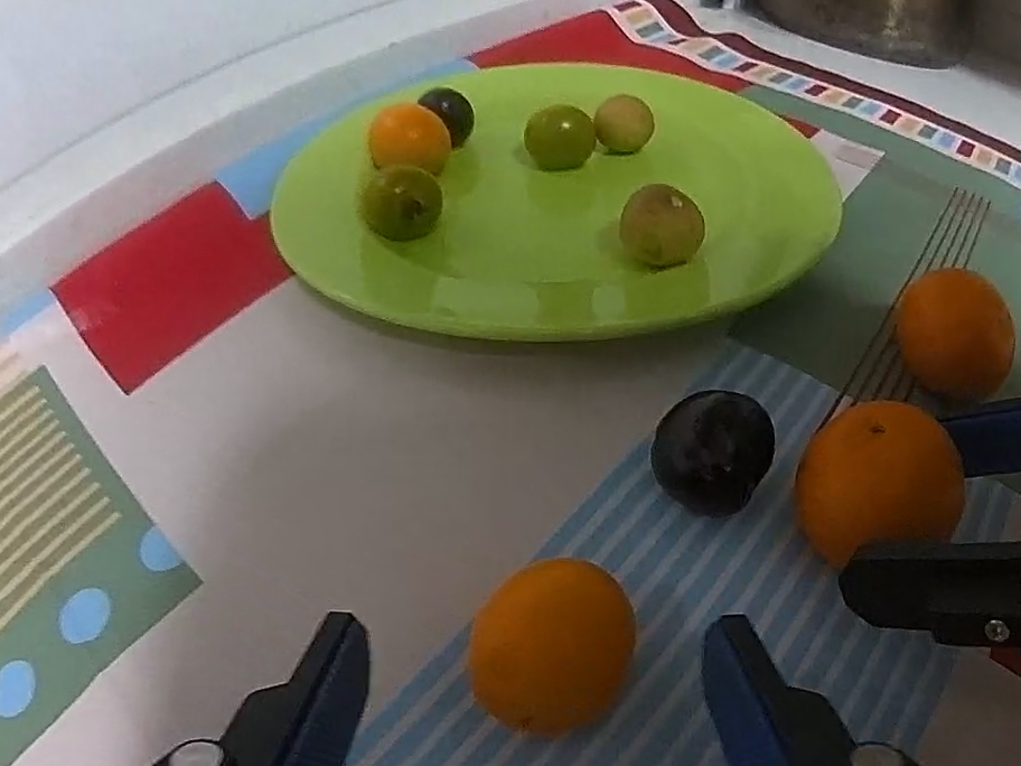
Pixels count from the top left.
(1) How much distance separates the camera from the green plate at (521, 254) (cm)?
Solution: 23.2 centimetres.
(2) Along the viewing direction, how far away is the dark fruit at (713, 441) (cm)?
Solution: 15.1 centimetres.
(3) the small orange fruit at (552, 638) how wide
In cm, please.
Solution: 3.0 centimetres.
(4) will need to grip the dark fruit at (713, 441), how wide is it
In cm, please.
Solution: 2.7 centimetres.
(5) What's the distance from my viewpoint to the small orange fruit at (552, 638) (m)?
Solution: 0.120 metres.
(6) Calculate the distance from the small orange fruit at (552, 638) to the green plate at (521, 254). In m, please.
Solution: 0.151 metres.
